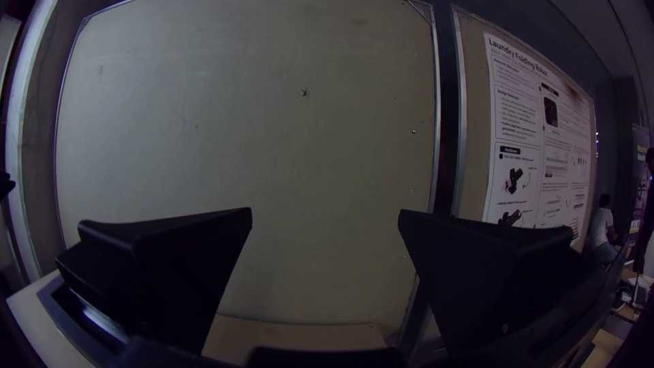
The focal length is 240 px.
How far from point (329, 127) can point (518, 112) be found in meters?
0.679

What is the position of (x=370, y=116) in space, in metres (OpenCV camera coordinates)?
(0.116, -0.101, 0.599)

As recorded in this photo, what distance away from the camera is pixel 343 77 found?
594 mm

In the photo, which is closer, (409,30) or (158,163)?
(158,163)

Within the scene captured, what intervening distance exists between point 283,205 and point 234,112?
0.272 meters

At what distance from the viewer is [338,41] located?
0.593 meters

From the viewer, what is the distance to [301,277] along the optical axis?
0.581 metres

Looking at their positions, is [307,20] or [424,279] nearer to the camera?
[424,279]

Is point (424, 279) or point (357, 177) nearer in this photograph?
point (424, 279)

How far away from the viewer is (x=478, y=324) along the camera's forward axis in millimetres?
44

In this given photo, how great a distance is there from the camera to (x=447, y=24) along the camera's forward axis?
606 millimetres

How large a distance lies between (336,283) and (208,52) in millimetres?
751

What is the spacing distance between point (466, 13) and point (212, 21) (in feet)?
2.757

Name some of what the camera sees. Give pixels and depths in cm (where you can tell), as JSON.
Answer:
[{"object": "dark metal post", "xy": [447, 102], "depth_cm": 60.6}, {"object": "printed poster", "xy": [538, 129]}]

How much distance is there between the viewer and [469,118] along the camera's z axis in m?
0.598

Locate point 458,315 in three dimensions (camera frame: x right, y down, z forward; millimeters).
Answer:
(44, 53, 54)

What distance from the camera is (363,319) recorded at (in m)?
0.596

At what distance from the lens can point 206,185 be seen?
563 millimetres
